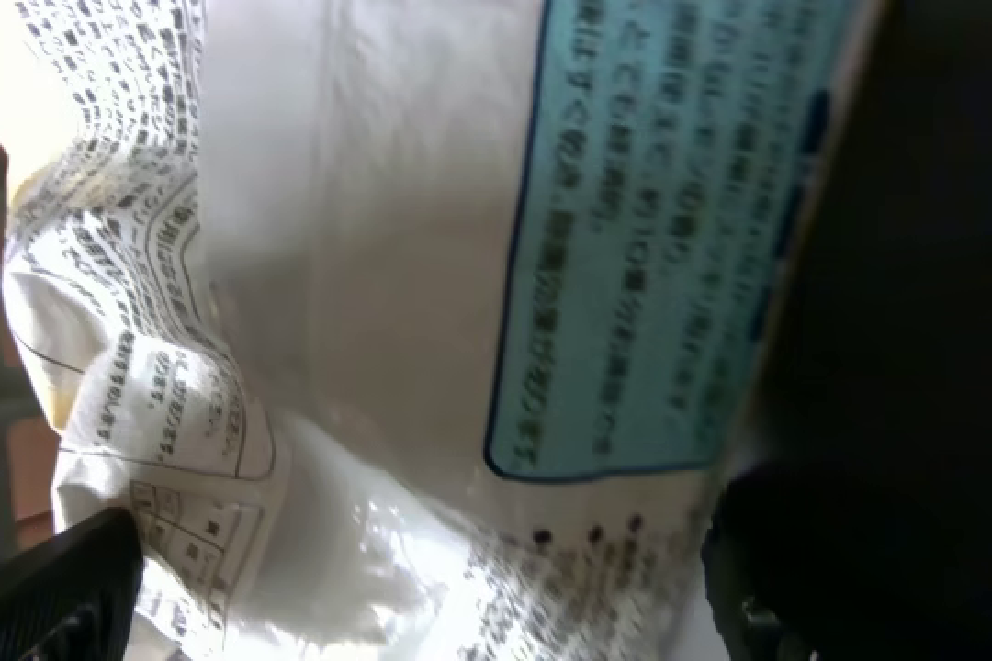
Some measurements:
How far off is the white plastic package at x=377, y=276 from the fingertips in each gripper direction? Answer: 0 cm to the left, 5 cm up, 1 cm back
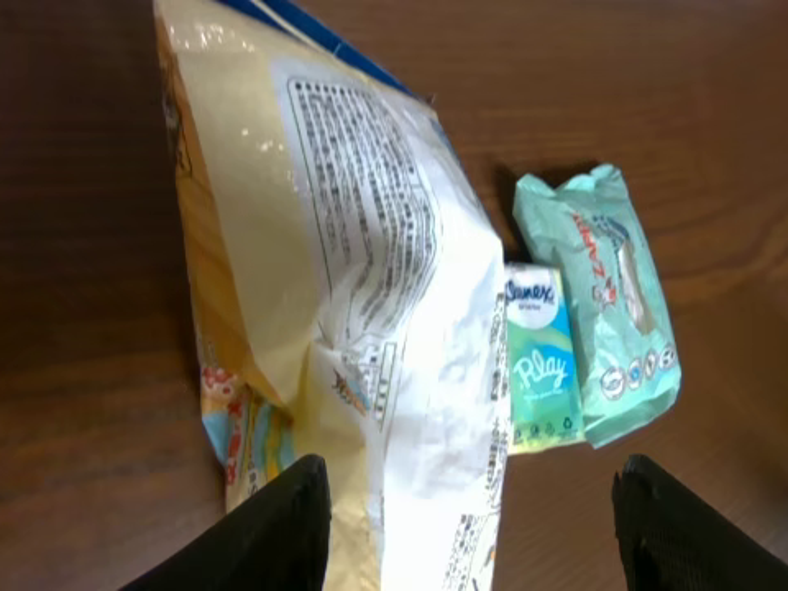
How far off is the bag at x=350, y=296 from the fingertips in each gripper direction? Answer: 3 cm to the left, 1 cm up, 5 cm forward
